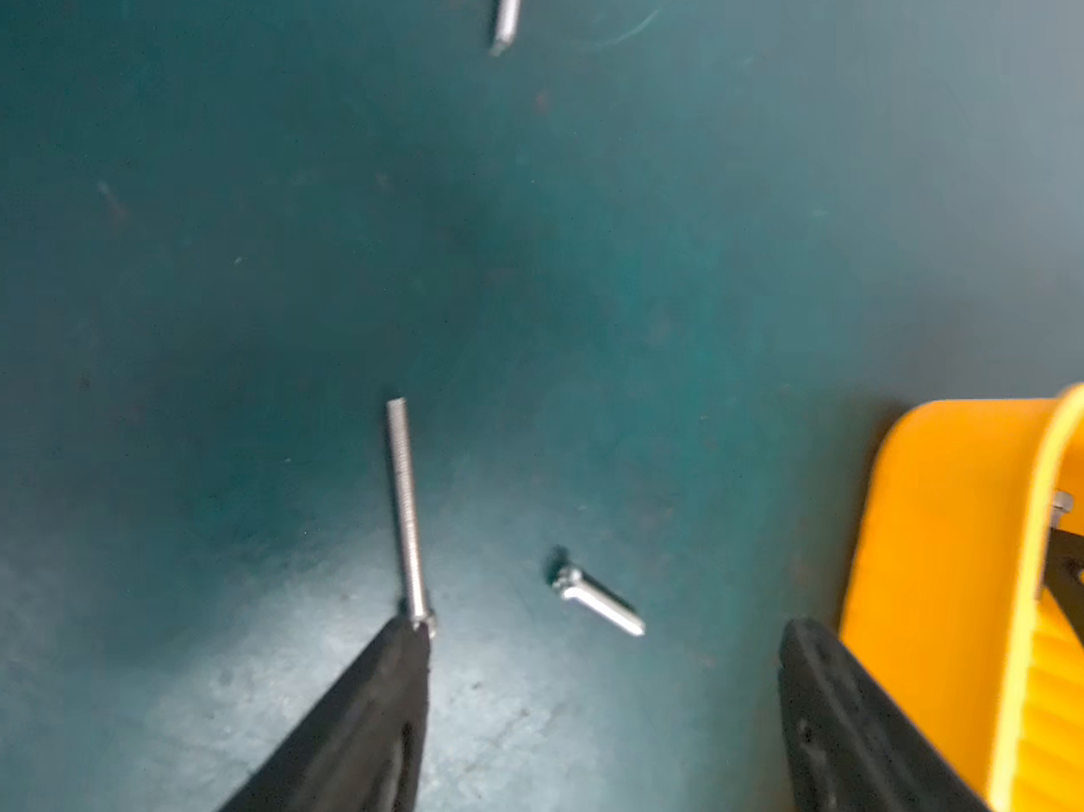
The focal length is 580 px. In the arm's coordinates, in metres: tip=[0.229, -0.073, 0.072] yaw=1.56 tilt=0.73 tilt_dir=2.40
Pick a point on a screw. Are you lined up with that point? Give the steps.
Screw: at (577, 589)
Going straight down, the gripper lands at: (483, 549)
Error right in the picture ≈ 0.027 m
Error up in the picture ≈ -0.014 m
Picture right, in the arm's axes = (cos(yaw), sin(yaw)) = (cos(1.56), sin(1.56)) = (0.011, 1.000)
Picture up, in the arm's axes = (-sin(yaw), cos(yaw)) = (-1.000, 0.011)
Move = error right * picture right + error up * picture up = 0.027 * (0.011, 1.000) + (-0.014) * (-1.000, 0.011) = (0.014, 0.027) m
Goal = tip + move = (0.229, -0.073) + (0.014, 0.027) = (0.243, -0.046) m
Distance to move = sqrt(0.014^2 + 0.027^2) = 0.030 m
Lined up (within 0.02 m)? 0.030 >= 0.02, so no
